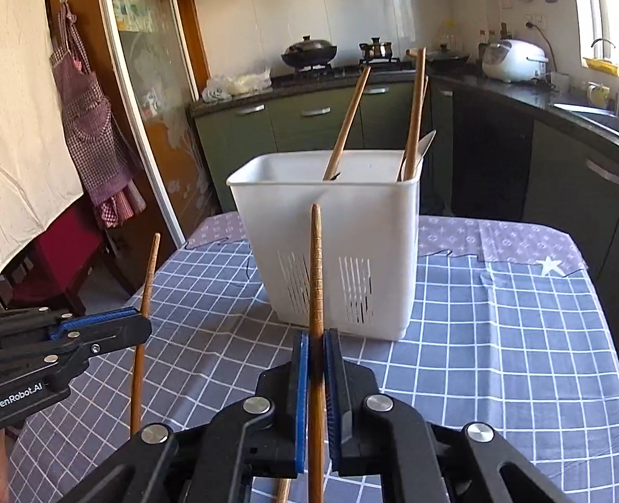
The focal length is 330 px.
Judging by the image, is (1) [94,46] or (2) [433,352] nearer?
(2) [433,352]

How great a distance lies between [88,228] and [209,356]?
1311 millimetres

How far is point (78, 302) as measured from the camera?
111.2 centimetres

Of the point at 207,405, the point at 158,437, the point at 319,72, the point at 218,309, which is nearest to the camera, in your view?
the point at 158,437

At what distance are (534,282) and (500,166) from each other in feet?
3.045

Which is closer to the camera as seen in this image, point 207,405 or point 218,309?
point 207,405

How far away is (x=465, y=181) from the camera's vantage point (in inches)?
54.48

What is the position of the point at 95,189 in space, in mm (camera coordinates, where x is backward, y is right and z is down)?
(-1075, -849, -257)

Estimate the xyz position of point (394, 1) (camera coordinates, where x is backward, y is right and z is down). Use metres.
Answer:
(-1.628, 0.554, -1.667)

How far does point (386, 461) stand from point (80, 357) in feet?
0.460

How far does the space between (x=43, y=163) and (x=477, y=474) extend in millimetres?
1297

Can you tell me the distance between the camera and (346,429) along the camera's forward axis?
0.072 meters

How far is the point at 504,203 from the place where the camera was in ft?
3.477

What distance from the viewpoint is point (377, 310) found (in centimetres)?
26.5

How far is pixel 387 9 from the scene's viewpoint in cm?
166.1

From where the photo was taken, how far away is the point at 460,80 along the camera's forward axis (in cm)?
118.5

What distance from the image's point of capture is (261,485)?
191 mm
